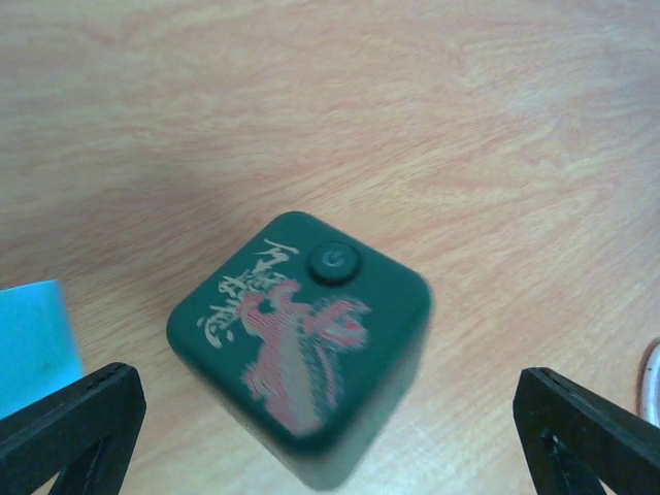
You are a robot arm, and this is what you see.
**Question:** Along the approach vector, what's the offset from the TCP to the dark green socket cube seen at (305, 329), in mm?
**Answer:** 9

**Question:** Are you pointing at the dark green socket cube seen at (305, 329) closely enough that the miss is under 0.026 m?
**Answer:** yes

